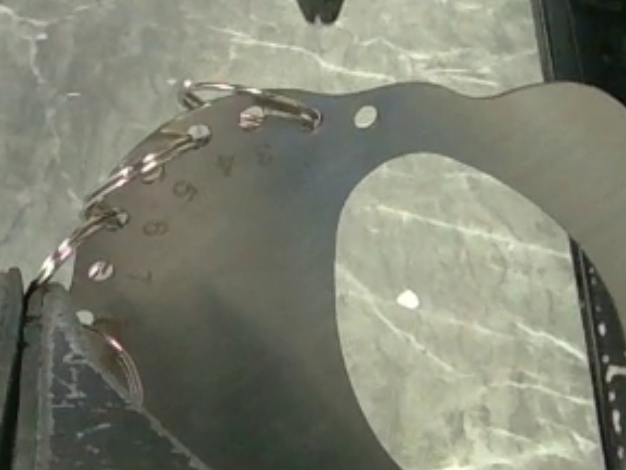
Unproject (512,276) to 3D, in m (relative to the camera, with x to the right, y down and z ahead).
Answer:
(0.088, 0.018, 0.473)

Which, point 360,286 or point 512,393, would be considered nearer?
point 512,393

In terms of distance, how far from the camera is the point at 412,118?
0.491 feet

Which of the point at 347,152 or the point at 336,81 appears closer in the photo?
the point at 347,152

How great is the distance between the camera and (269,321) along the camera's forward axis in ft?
0.51

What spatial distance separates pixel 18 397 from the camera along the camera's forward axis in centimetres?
9.1

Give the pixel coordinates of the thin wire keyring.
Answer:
(113, 185)

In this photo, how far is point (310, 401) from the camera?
161mm

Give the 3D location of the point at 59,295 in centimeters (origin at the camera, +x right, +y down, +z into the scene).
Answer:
(-3.5, 0.9, 12.5)

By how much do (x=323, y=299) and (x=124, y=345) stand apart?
3.5 centimetres

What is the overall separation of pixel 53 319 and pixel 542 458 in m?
0.34

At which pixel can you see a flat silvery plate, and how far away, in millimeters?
(499, 265), 477 millimeters

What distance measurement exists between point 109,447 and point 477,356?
38.1 cm

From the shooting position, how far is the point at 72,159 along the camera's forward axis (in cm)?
56.1

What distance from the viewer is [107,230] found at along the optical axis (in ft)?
0.46

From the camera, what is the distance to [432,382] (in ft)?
1.46

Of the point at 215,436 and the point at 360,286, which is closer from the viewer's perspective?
the point at 215,436

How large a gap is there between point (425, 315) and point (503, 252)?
5.0cm

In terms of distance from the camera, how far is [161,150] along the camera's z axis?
14.3 centimetres
